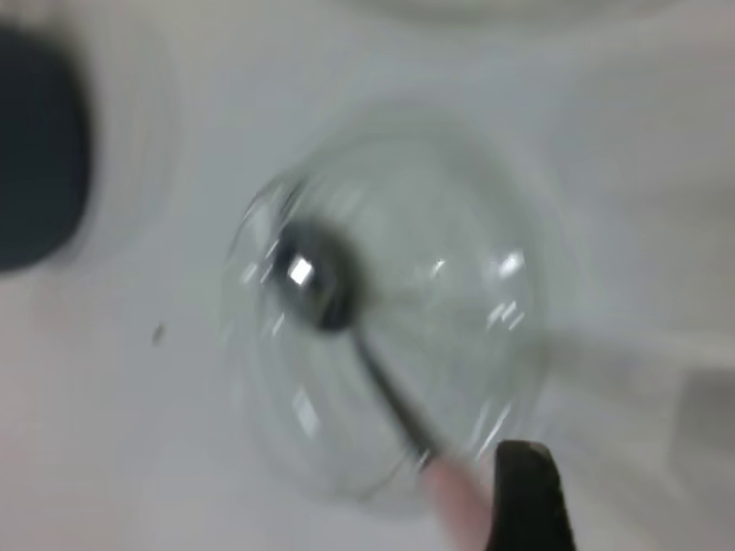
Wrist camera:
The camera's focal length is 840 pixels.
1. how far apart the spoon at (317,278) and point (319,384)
Looks like 30 mm.
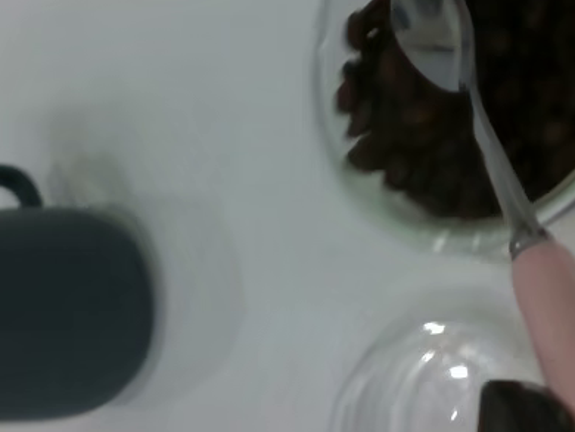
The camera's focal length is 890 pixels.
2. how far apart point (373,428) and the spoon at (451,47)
Looks like 150 mm.
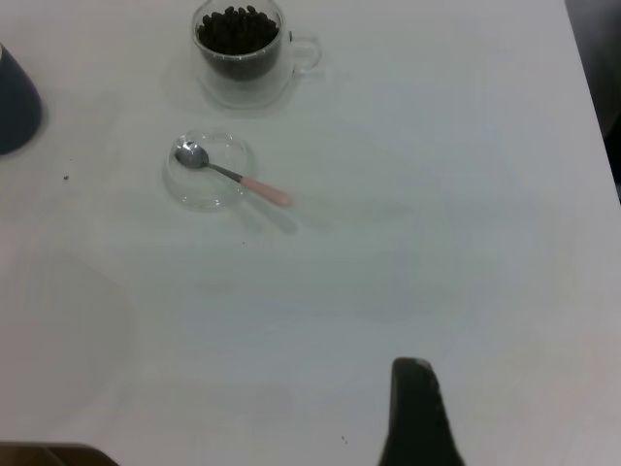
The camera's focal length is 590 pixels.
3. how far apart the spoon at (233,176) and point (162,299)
Looks like 133 mm.
